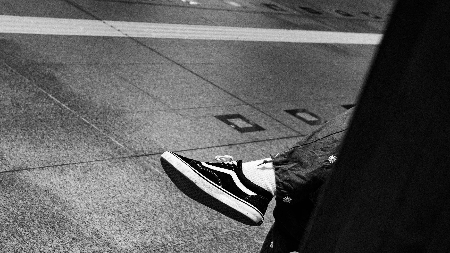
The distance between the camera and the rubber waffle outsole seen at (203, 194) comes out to 2.05 m.
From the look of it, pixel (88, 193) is 2.39 m from the camera.
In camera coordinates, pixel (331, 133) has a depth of 1.99 m.
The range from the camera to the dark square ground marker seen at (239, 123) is 3.24 m.
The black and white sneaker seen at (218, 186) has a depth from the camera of 2.04 m.
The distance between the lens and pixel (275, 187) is 2.02 m.
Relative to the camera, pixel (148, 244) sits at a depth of 2.24 m.
